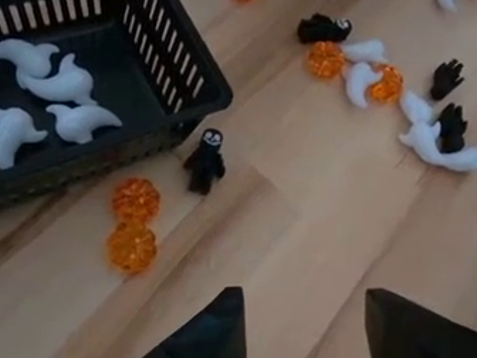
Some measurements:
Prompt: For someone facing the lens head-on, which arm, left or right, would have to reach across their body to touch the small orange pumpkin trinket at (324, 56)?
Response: Right.

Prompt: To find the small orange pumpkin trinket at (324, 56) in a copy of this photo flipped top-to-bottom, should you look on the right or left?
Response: Right.

